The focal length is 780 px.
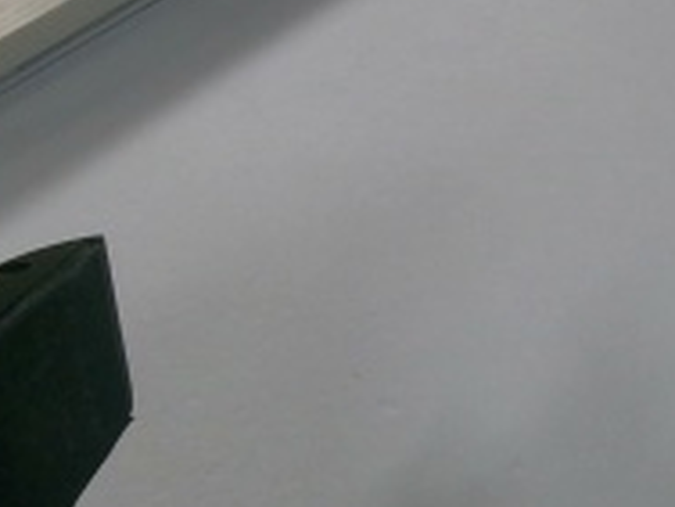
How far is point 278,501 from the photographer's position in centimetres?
14.7

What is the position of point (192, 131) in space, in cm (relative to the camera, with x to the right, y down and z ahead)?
(-3.7, -3.2, 21.1)

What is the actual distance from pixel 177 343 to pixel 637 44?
14.5cm

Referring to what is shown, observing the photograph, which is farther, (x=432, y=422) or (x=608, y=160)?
(x=608, y=160)

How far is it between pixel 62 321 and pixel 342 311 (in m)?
0.089

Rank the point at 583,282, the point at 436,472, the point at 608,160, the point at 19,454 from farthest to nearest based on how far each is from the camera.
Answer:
the point at 608,160 > the point at 583,282 > the point at 436,472 > the point at 19,454

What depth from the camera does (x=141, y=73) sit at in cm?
22.7

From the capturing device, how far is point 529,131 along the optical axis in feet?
0.645

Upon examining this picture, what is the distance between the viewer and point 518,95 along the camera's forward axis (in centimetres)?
20.5

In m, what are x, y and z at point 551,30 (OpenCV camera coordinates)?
(0.061, -0.063, 0.219)

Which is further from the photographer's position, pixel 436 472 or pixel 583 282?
pixel 583 282

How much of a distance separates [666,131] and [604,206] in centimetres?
3.1

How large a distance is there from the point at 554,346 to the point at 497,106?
0.073 meters

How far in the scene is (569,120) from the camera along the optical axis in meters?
0.197

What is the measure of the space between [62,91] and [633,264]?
15.9 centimetres

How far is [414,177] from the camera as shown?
0.192 meters

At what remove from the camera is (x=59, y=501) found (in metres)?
0.085

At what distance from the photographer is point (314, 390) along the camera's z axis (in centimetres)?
16.1

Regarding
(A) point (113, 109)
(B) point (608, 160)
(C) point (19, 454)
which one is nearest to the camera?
(C) point (19, 454)

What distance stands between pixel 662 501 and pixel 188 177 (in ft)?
0.436

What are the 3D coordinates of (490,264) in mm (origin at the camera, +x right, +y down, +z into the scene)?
(35, 3, 174)

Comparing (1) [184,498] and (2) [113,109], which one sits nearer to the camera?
(1) [184,498]

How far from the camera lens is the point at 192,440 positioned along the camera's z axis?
0.517ft
